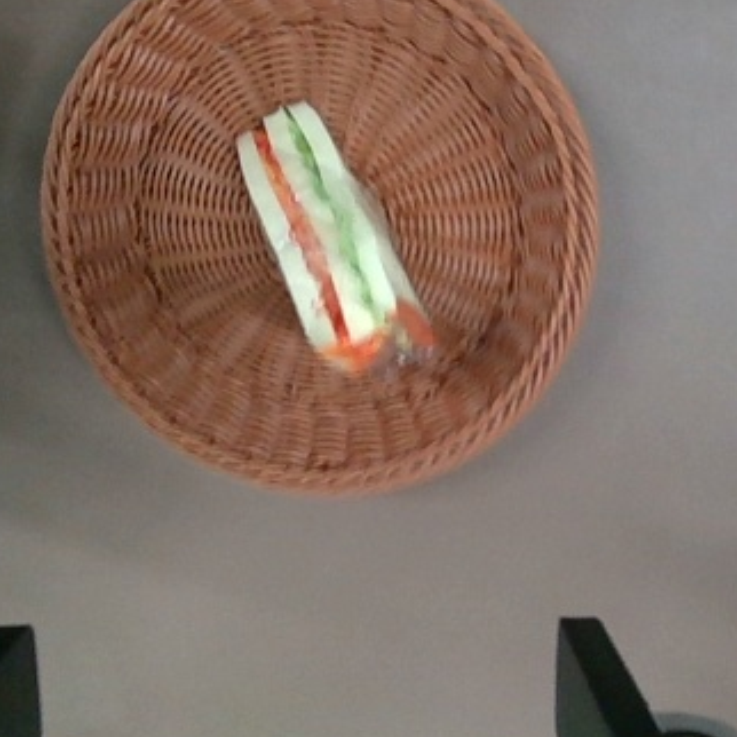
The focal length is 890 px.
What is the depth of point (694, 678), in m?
0.58
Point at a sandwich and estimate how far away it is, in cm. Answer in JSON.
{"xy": [326, 232], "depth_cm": 43.0}
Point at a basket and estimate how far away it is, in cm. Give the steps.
Location: (461, 122)
Edge pixels: (121, 13), (521, 413)
Apparent size = √((521 − 121)² + (413 − 13)²) = 566 px
Physical size ≈ 29.4 cm
Depth = focal length × physical size / apparent size = 890 × 29.4 / 566 = 46.2 cm
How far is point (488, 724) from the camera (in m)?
0.60
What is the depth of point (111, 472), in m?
0.57
